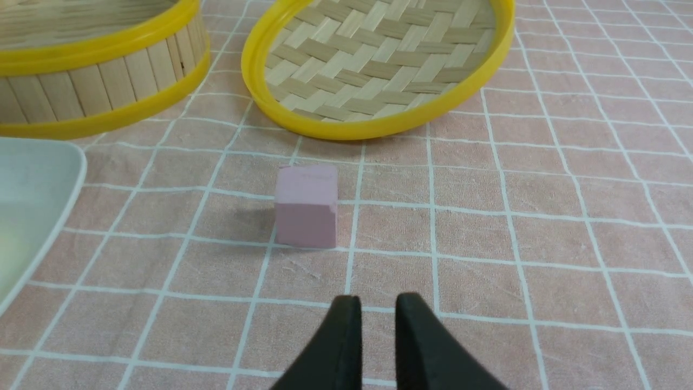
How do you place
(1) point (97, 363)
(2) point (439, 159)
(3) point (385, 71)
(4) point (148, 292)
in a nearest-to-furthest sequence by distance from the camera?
1. (1) point (97, 363)
2. (4) point (148, 292)
3. (2) point (439, 159)
4. (3) point (385, 71)

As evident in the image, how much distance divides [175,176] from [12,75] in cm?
12.5

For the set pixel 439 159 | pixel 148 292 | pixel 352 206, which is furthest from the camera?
pixel 439 159

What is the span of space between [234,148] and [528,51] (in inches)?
12.33

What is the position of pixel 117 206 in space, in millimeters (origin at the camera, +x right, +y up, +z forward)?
(-155, -1, 321)

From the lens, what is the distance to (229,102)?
413mm

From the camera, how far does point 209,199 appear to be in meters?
0.327

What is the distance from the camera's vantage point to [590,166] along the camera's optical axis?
360mm

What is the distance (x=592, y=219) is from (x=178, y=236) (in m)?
0.262

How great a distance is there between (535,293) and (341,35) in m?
0.296

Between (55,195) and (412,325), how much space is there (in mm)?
293

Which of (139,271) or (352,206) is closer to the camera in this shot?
(139,271)

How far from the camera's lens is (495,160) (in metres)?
0.362

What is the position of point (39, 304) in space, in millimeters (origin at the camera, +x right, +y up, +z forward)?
(-170, -54, 264)

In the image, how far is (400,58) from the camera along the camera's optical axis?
424mm

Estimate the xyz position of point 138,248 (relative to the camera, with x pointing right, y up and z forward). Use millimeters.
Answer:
(-130, -27, 294)

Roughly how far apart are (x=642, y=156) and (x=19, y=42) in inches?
20.47

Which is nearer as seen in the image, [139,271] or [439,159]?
[139,271]

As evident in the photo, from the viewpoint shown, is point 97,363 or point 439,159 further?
point 439,159

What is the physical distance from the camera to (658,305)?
0.884ft

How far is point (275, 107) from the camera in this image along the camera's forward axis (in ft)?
1.302

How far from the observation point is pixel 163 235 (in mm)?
302

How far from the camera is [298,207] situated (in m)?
0.273
